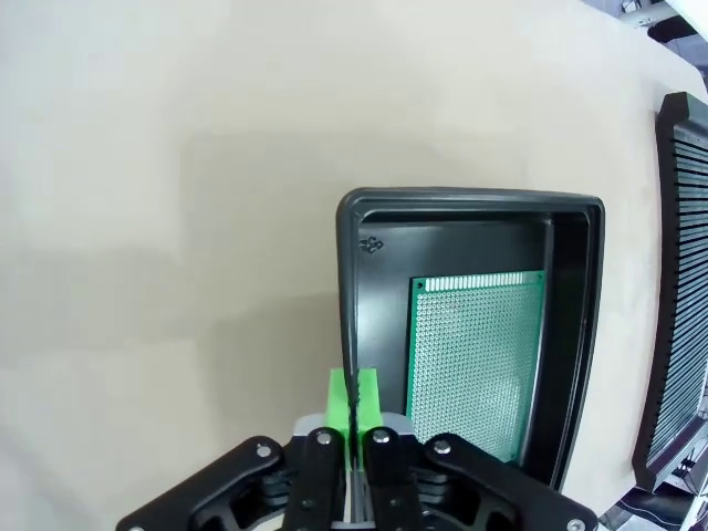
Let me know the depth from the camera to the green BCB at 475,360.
17.5 centimetres
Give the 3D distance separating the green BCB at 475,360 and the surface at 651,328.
32.3 centimetres
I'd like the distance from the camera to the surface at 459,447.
9.9 centimetres
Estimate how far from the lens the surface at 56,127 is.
14.6 centimetres
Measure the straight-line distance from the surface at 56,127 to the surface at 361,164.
16.0 centimetres
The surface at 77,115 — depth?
14.9 centimetres
